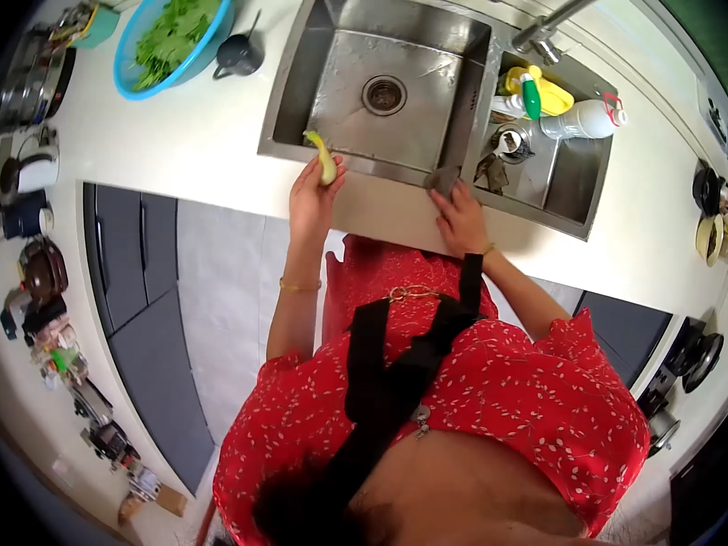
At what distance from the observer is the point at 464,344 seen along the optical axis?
0.737 feet

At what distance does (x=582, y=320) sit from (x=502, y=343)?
15.9 cm

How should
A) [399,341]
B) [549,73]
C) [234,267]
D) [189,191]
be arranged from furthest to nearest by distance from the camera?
[234,267], [189,191], [549,73], [399,341]

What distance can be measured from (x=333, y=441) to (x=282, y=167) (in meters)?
0.48

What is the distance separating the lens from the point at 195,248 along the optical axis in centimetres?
129.4

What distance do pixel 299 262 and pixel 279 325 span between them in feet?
0.31

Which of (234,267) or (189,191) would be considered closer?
(189,191)

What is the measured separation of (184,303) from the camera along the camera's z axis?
4.846 feet

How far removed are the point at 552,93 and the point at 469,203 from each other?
1.018ft

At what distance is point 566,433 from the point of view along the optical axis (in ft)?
0.40

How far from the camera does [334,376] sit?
0.735 ft

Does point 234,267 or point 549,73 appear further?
point 234,267

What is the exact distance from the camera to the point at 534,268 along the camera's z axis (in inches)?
21.25

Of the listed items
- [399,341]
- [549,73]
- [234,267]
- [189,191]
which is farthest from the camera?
[234,267]

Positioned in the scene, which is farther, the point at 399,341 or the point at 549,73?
the point at 549,73

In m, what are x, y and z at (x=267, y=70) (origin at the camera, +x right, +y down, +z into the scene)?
(-0.199, -0.389, 0.421)

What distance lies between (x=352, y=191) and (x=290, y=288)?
0.23m

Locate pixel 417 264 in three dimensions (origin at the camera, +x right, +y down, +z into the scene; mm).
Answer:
(95, -14, 495)

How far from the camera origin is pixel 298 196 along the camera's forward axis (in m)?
0.35

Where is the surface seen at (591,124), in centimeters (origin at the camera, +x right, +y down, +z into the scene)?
(49.3, -32.1, 39.4)

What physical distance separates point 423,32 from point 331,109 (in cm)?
32.6

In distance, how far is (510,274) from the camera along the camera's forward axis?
40.8 cm

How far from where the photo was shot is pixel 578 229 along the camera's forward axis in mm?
493
